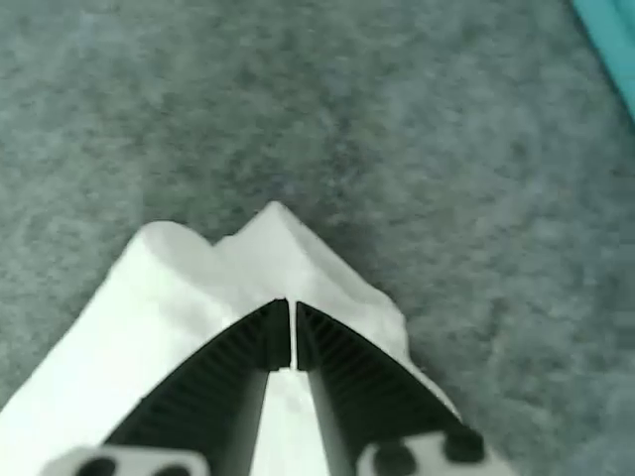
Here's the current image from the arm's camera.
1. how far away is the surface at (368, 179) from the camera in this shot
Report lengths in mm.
153
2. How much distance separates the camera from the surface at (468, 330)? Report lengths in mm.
158
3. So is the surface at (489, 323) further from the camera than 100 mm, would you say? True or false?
True
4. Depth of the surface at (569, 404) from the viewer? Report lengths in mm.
159
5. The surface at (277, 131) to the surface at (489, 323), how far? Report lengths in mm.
100
